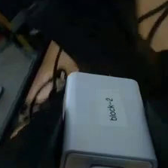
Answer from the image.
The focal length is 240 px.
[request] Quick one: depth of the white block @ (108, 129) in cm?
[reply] 9.1 cm
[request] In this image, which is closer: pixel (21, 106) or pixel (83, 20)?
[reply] pixel (83, 20)
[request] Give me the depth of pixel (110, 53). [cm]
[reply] 21.0 cm
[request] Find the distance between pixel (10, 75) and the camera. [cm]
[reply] 368.0 cm
